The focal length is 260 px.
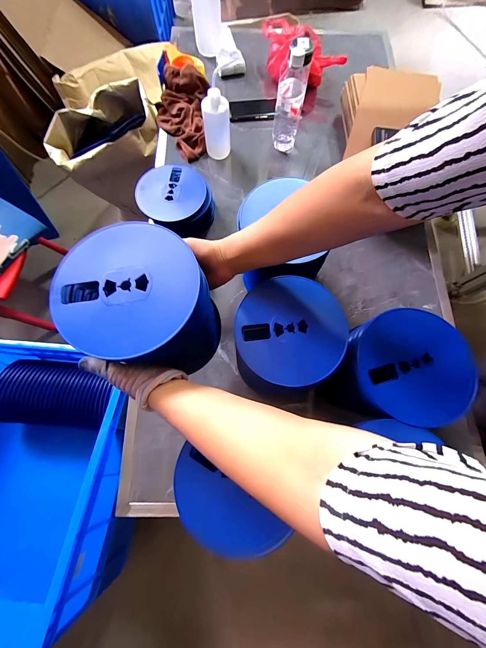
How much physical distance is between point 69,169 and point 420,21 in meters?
2.355

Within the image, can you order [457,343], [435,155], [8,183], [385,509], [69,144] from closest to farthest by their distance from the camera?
[385,509], [435,155], [457,343], [69,144], [8,183]

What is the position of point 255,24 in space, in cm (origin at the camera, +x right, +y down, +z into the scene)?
(4.6, -112.3, 97.6)

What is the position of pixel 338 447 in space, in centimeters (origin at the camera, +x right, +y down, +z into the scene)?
(6.9, 9.0, 18.7)

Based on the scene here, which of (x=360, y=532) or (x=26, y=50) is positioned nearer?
(x=360, y=532)

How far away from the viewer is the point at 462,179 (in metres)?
0.186

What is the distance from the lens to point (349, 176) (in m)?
0.260

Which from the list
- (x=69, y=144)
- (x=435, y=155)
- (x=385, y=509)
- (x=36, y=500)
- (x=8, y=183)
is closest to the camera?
(x=385, y=509)

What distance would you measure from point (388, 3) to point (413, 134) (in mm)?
2573

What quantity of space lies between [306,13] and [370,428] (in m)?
2.517

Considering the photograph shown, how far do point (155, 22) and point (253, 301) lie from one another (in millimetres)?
1845

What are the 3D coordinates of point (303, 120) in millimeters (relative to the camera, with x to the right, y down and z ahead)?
(192, -651, 832)

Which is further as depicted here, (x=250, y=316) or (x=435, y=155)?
(x=250, y=316)

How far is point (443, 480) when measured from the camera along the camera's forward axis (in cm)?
13.4

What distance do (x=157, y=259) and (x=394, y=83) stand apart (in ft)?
2.921

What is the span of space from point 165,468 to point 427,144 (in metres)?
0.672

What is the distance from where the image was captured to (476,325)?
1168 millimetres

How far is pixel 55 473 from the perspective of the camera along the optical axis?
0.806 meters

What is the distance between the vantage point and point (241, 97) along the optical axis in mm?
845

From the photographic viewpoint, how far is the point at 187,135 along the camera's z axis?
77.6cm

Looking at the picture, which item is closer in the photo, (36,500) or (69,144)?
(36,500)

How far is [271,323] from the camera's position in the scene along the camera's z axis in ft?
1.330

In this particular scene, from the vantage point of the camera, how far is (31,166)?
4.170 feet
